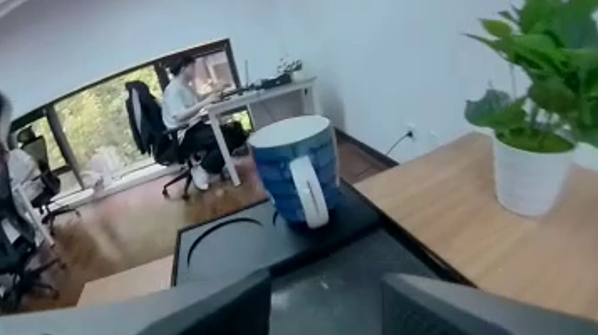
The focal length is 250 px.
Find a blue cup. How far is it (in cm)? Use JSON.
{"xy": [295, 154], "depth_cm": 19.0}
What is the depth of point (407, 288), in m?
0.080
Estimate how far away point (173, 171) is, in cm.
292.4
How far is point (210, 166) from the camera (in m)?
2.290
